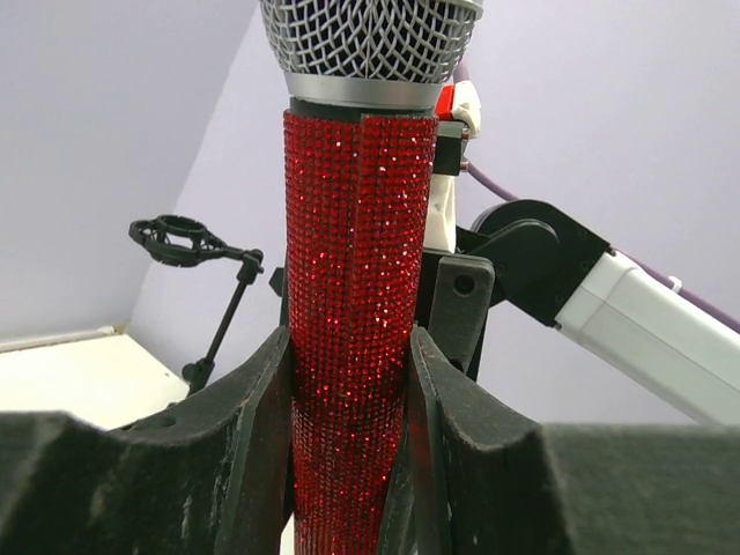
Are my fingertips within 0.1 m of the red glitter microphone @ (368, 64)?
yes
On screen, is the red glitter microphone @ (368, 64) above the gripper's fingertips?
yes
